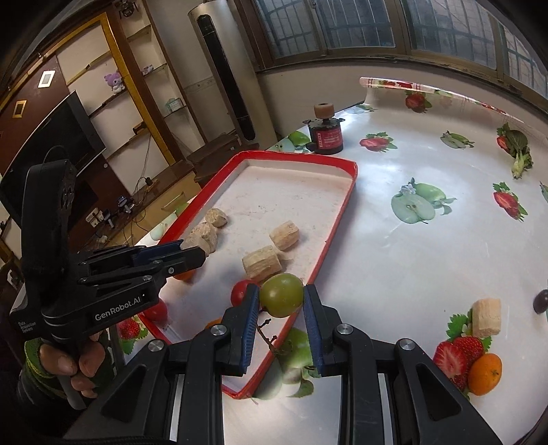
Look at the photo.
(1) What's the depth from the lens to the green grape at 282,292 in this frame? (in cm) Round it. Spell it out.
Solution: twelve centimetres
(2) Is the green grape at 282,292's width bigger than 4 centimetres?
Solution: no
